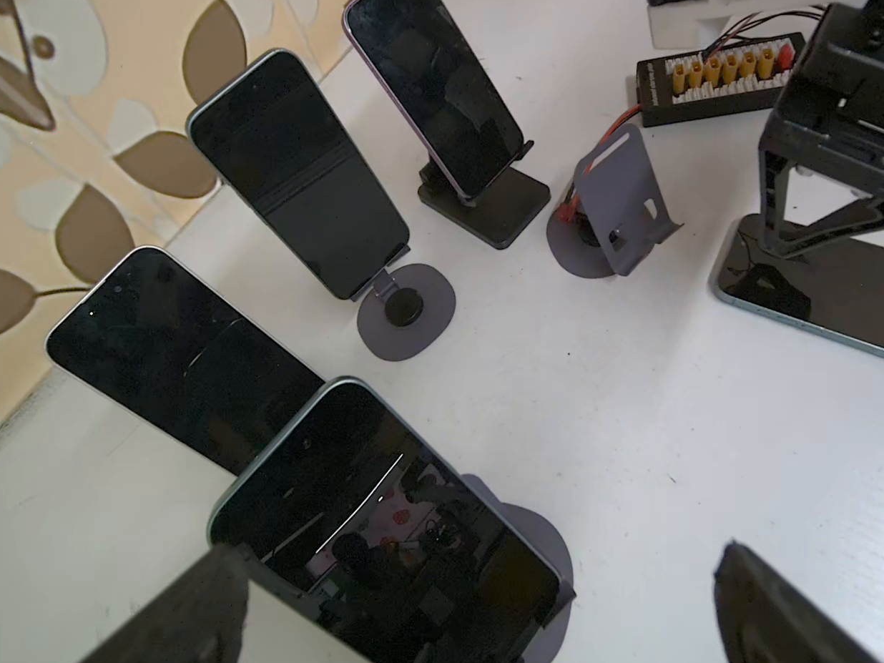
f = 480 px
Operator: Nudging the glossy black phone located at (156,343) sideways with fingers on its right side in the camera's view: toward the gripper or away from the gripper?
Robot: Away from the gripper.
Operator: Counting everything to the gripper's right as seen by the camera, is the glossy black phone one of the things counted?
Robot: No.
